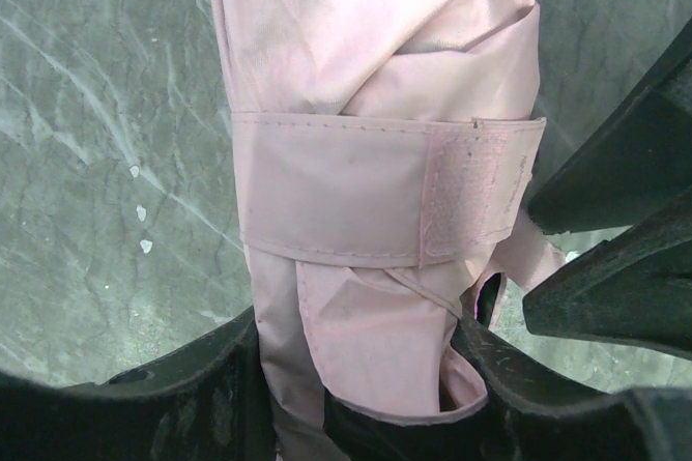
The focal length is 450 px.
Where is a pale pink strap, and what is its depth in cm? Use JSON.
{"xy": [369, 193], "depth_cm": 8.8}
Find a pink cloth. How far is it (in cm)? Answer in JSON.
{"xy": [381, 82], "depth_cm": 8.2}
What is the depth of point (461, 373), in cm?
8.8
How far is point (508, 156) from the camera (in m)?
0.095
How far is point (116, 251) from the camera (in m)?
0.145
